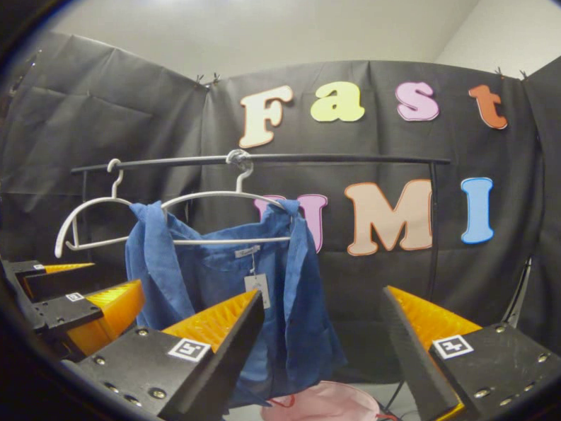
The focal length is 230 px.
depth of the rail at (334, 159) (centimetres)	44.4
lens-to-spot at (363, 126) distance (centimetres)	81.4
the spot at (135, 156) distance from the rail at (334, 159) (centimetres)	77.7
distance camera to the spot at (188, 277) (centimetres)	36.9
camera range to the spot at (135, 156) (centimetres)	74.6
